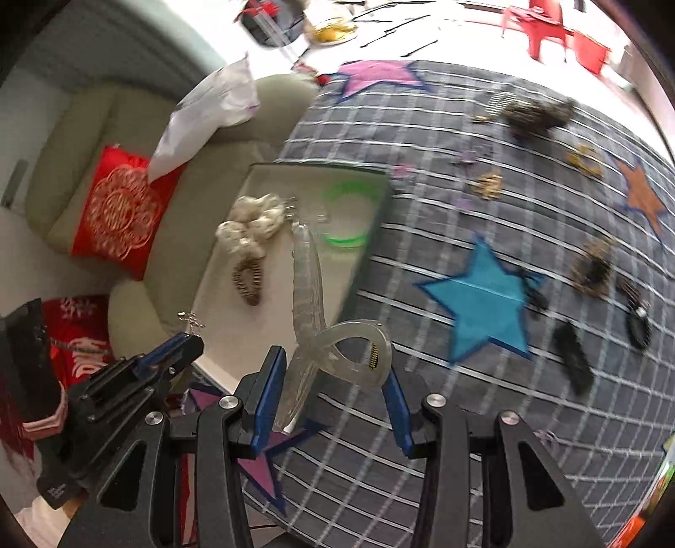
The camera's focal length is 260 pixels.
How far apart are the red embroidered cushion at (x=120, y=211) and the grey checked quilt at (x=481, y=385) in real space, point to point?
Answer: About 978 millimeters, straight-line.
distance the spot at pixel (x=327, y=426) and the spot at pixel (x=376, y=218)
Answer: Around 224 millimeters.
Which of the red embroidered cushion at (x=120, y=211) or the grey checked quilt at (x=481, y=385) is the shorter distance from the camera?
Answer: The grey checked quilt is closer to the camera.
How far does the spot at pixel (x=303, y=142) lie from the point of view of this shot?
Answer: 352 millimeters or so.
